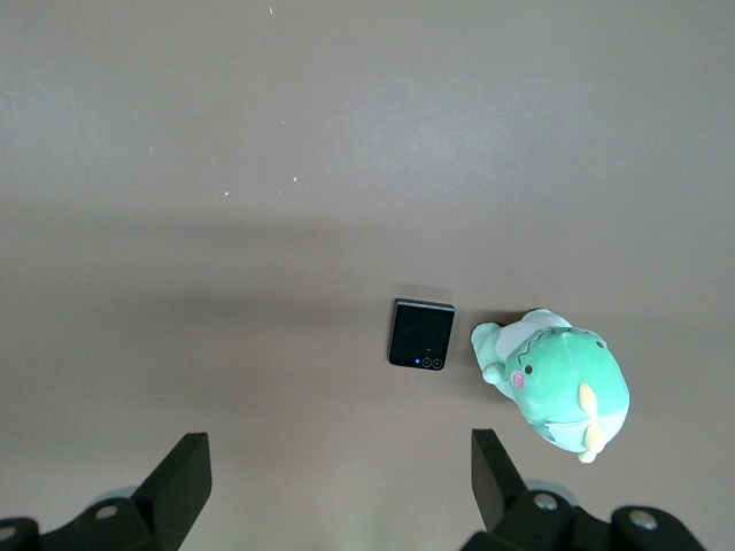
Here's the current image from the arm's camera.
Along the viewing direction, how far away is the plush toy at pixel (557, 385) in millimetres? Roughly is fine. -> 382 mm.
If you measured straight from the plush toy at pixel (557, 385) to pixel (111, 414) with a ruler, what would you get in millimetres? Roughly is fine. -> 544 mm.
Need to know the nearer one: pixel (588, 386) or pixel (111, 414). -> Pixel (588, 386).
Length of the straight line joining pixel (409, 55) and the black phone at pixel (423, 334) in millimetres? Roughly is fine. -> 318 mm.
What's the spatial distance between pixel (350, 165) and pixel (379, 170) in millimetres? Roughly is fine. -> 33 mm.
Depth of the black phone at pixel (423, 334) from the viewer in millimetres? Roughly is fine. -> 543 mm.
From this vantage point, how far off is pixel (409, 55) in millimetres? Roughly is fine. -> 481 mm.
